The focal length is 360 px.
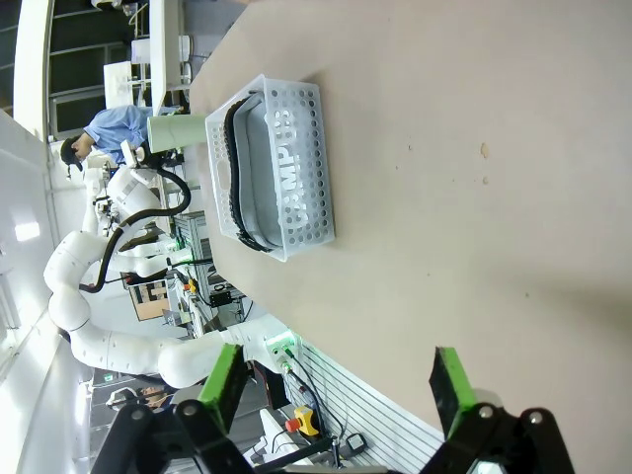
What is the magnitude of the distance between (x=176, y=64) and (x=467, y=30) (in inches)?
64.09

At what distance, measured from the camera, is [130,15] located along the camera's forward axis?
171.88 inches

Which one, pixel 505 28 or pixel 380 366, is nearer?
pixel 505 28

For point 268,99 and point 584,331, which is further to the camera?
point 268,99

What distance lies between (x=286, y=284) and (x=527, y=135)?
476 millimetres

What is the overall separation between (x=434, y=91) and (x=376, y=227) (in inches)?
6.07

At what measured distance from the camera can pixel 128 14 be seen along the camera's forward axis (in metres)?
4.311

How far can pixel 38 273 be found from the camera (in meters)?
3.299

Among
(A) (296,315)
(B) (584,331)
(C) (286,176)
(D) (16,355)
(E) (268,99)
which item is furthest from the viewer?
(D) (16,355)

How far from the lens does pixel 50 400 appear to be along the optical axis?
252.1cm

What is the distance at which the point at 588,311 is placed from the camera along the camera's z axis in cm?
18.3

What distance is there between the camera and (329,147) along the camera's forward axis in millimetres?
409

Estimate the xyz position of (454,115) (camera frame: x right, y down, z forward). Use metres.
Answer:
(0.106, -0.099, 0.250)

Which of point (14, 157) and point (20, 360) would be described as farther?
point (14, 157)

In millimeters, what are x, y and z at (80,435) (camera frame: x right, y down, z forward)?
(-2420, 1968, 2718)

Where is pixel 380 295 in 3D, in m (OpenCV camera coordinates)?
(0.070, 0.057, 0.385)

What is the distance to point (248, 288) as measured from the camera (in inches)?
32.64

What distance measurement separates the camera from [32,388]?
2233 millimetres

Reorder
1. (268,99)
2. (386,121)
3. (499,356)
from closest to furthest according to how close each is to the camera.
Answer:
(499,356) < (386,121) < (268,99)

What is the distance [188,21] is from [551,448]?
15.016ft

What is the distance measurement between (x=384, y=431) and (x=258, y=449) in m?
0.646

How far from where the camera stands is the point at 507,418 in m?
0.090

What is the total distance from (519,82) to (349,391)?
75.1cm
